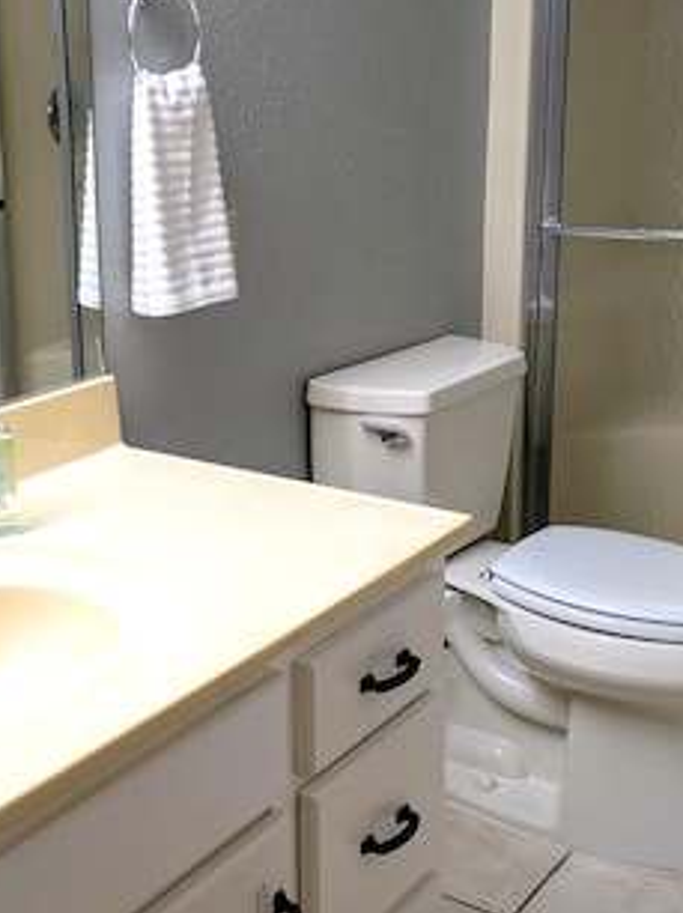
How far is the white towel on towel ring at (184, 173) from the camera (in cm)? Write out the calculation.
Endpoints: (185, 65), (184, 314)
True size: about 32.8 cm
Size in pixels = sqrt((185 - 184)^2 + (314 - 65)^2) = 249 px
Focal length: about 1360 px
Distance = focal length * true size / size in pixels = 1360 * 32.8 / 249 = 179.1 cm
